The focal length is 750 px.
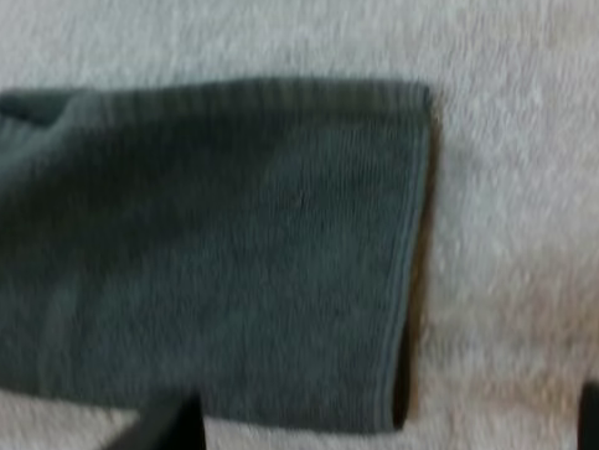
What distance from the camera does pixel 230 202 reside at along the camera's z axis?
0.34 meters

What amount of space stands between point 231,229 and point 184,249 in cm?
2.4

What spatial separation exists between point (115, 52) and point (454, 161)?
20.3 centimetres

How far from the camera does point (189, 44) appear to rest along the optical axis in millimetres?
394

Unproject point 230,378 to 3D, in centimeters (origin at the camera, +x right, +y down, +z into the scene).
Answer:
(-2.9, 6.5, 31.9)

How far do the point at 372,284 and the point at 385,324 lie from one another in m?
0.02

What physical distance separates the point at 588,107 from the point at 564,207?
0.04 metres

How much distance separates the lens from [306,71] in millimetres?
357

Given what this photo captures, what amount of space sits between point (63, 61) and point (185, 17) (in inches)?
3.10

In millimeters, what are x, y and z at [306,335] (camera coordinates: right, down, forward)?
(3, 46, 312)

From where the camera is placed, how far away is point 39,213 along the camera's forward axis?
0.36 meters

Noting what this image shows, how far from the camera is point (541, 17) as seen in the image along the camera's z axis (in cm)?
31.1

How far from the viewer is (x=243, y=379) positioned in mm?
317

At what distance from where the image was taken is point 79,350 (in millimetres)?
349

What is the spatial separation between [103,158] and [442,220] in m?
0.16

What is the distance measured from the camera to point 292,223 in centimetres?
32.7

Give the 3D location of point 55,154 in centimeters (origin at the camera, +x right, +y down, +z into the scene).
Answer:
(-11.1, -3.2, 35.6)

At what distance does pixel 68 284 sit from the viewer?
1.172 feet
